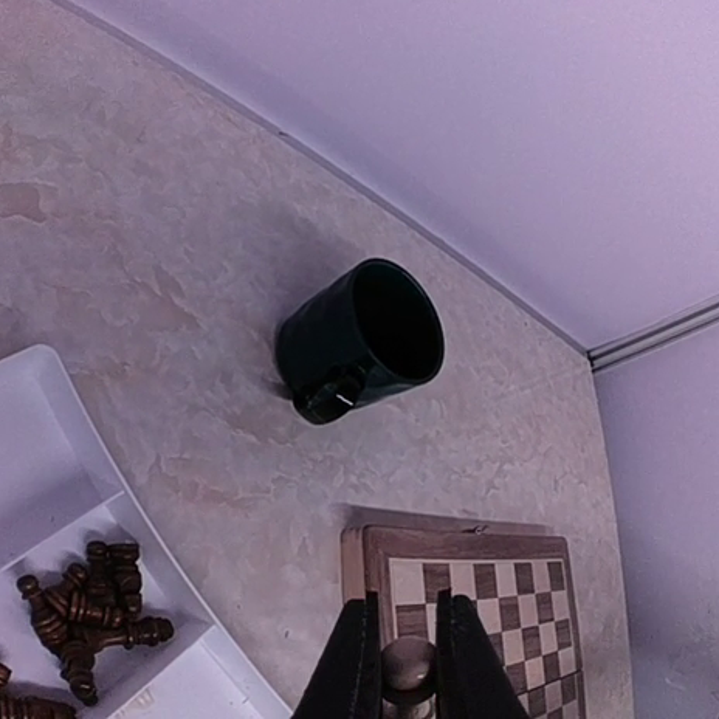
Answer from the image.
> Let's figure out how wide the black cup is. (in cm) No need to be exact. Just the number.
8
> Estimate how far from the lens the pawn at pixel 50,626 is. (in cm) No need to be exact. Just the number.
19
> How long would the black cup be if I held it up to a ruler? (in cm) No need to be exact. Just the number.
11
